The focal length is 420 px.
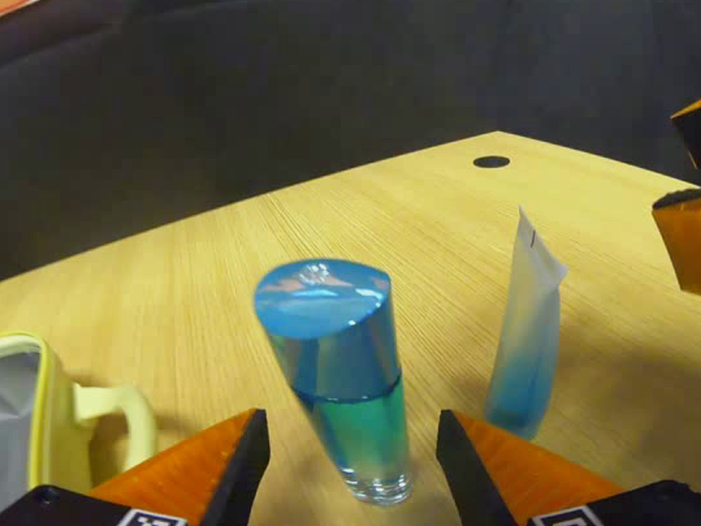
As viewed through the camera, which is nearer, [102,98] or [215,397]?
[215,397]

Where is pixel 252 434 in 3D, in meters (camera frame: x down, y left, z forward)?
(0.067, 0.033, 0.130)

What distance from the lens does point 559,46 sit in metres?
0.657

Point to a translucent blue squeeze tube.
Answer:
(528, 335)

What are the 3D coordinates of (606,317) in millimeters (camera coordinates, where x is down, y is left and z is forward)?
(47, -185, 258)

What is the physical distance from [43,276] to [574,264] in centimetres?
66.3

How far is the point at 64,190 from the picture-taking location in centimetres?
47.7

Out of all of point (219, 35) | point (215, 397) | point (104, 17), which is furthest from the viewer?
point (219, 35)

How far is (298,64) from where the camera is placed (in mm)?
533

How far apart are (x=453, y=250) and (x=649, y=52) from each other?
2.555ft

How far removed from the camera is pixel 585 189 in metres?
0.450

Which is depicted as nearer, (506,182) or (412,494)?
(412,494)

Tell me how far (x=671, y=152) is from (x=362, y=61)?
2.388 feet

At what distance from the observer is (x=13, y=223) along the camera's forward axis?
0.460m

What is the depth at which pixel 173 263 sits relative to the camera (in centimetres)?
45.7

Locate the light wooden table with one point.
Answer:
(691,414)

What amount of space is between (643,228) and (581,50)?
1.882ft

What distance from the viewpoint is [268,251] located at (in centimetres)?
43.7

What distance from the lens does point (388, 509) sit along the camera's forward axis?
170 mm
